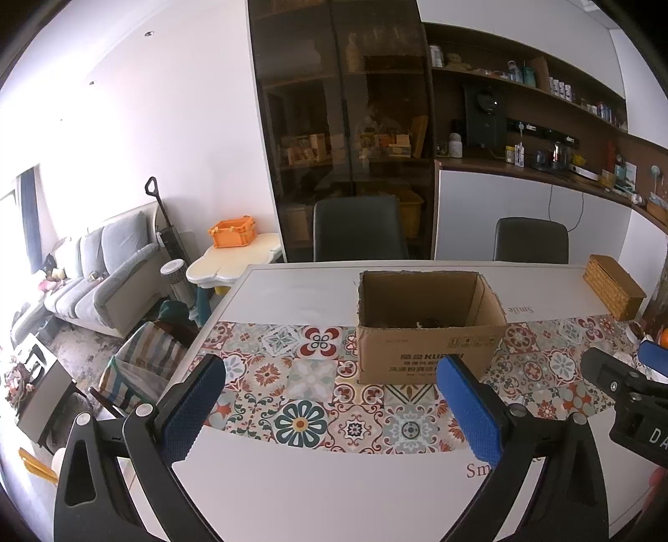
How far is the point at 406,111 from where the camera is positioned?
40.89 inches

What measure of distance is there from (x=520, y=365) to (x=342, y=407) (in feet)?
1.226

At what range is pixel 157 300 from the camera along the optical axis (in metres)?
1.847

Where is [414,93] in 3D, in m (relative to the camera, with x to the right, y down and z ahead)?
(0.407, -0.928, 0.951)

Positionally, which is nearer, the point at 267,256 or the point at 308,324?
the point at 308,324

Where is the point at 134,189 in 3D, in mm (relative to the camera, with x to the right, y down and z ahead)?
(-1832, -875, 1742)

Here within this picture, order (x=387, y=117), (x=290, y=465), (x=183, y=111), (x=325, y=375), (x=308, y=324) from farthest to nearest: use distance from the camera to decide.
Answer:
(x=183, y=111), (x=387, y=117), (x=308, y=324), (x=325, y=375), (x=290, y=465)

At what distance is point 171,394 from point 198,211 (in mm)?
2078

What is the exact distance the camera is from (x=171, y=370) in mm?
565

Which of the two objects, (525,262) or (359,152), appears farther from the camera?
(359,152)

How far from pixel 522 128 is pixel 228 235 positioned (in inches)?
81.59

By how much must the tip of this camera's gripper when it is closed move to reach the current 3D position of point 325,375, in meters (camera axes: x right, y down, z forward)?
(-0.012, 0.142, 0.341)

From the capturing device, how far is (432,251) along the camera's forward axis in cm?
127.1

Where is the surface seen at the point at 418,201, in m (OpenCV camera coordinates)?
(0.473, -0.448, 1.297)

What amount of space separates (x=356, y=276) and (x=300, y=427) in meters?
0.469

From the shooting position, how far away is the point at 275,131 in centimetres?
115.9

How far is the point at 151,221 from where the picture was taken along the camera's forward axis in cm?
172.9

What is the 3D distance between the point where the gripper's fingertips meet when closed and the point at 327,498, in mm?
310

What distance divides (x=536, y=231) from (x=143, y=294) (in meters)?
2.472

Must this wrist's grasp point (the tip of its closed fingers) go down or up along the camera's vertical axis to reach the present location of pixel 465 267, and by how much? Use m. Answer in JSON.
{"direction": "up", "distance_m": 0.087}

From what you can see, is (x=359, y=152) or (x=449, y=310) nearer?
(x=449, y=310)

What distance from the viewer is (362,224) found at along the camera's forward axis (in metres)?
1.070

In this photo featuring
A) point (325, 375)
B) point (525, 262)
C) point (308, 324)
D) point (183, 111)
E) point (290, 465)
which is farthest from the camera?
point (183, 111)

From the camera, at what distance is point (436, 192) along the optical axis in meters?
1.089

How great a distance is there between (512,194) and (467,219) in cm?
28.3

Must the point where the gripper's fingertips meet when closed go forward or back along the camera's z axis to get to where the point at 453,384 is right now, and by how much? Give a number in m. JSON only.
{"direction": "back", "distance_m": 0.038}

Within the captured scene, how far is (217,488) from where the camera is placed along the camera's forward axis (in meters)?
0.281
